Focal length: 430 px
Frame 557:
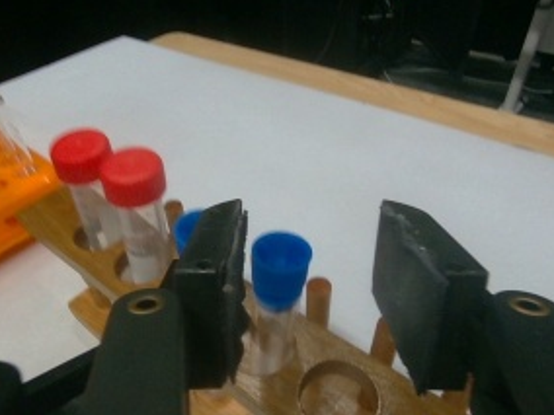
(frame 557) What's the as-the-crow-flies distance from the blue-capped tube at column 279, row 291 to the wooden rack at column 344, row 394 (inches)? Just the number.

1.7

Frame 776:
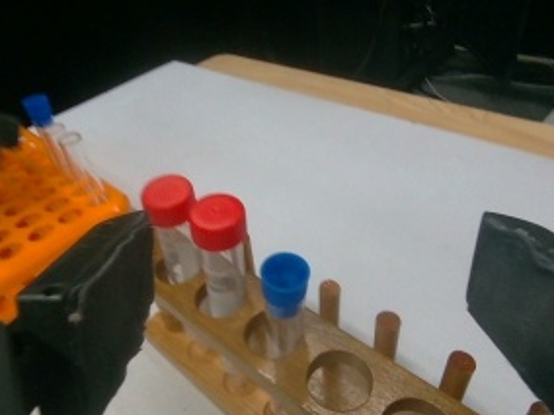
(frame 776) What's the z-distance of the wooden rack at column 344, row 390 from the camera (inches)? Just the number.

6.1

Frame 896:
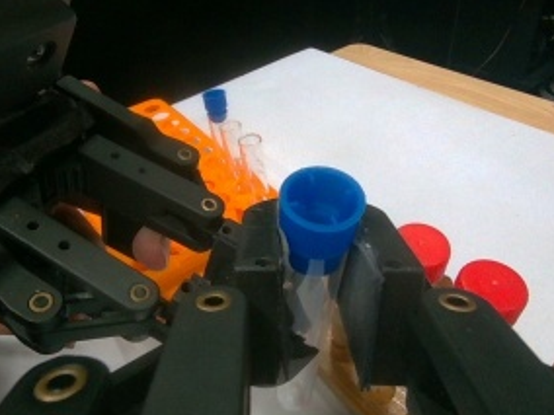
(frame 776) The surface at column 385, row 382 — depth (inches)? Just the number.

5.7

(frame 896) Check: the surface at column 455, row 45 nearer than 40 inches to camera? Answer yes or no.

no

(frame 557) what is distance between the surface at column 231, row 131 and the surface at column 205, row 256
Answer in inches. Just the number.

13.5

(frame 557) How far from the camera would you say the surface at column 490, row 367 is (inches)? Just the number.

2.6

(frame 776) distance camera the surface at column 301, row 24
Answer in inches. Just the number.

63.2

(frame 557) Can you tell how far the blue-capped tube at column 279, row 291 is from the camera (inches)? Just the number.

4.4

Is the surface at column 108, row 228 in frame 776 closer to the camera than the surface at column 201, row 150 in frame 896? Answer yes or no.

yes

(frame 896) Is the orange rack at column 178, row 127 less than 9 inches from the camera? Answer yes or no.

no

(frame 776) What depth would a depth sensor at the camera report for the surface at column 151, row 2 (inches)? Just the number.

50.4

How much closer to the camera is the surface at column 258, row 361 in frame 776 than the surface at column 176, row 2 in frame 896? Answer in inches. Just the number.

35.3

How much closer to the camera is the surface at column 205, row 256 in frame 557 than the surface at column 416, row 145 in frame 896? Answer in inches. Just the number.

13.6

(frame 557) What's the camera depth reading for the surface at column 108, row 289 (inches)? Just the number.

6.3

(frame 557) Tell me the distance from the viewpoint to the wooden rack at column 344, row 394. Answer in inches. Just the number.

5.1

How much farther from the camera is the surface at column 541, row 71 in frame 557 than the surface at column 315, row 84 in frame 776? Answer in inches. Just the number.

51.8

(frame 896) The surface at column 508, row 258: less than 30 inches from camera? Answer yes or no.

yes

